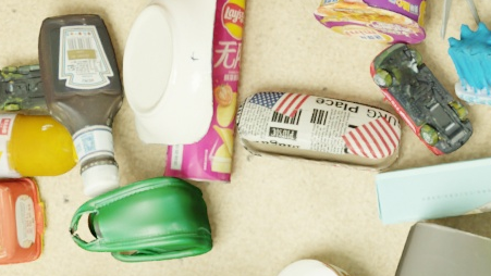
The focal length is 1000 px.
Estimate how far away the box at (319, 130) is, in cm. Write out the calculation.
Edges: (238, 117), (401, 138)
True size ≈ 16.3 cm
Apparent size = sqrt((401 - 238)^2 + (138 - 117)^2) = 164 px
Depth = focal length * true size / apparent size = 1000 * 16.3 / 164 = 99.4 cm
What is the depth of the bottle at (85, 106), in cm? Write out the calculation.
Edges: (71, 15), (98, 195)
True size ≈ 18.5 cm
Apparent size = sqrt((98 - 71)^2 + (195 - 15)^2) = 182 px
Depth = focal length * true size / apparent size = 1000 * 18.5 / 182 = 101.6 cm
